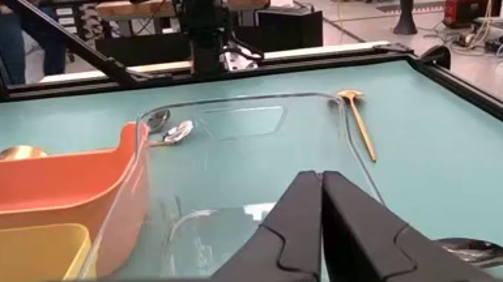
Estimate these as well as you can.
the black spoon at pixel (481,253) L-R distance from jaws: Right by 13.6 cm
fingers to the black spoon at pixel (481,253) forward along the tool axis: 15.0 cm
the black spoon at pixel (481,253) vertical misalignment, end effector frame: Down by 13.5 cm
